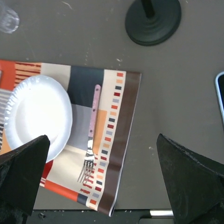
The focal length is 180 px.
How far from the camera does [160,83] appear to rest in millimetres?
364

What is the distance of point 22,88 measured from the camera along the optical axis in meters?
0.45

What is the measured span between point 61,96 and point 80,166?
165 millimetres

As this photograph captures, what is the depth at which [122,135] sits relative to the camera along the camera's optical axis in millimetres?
383

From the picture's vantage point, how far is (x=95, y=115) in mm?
400

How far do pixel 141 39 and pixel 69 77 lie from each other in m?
0.19

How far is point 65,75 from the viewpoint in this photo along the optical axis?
0.45 m

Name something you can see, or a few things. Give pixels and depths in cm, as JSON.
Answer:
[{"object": "fork", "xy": [91, 140], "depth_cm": 40.2}]

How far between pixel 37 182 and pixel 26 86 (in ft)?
1.24

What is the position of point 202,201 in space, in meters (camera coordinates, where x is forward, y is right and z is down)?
(0.082, 0.040, 0.040)

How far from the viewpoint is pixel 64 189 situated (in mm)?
408

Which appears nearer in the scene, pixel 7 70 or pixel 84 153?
pixel 84 153

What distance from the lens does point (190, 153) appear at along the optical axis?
0.10m

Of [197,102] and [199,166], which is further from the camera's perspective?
[197,102]

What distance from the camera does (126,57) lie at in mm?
396

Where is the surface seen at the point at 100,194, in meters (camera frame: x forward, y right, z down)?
(0.386, -0.023, 0.176)

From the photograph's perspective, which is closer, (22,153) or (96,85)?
(22,153)

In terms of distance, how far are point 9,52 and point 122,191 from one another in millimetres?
497
